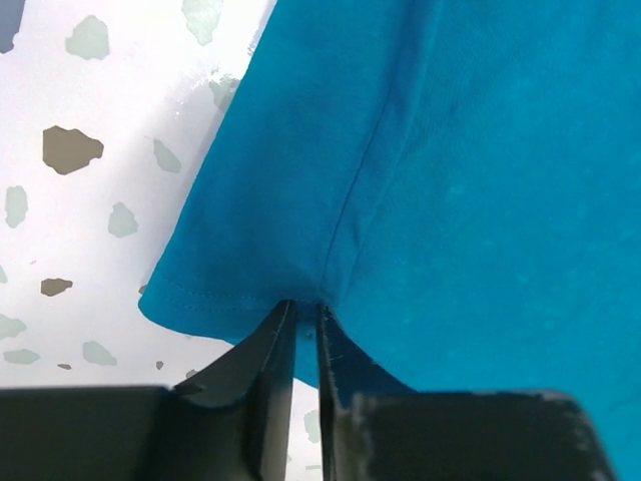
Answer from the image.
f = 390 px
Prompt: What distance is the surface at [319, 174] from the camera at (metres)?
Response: 0.131 m.

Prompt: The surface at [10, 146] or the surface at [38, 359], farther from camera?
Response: The surface at [38, 359].

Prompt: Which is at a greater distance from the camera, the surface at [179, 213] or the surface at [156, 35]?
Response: The surface at [179, 213].

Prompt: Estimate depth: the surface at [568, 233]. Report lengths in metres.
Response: 0.151 m.

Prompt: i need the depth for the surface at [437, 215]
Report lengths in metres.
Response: 0.143 m.

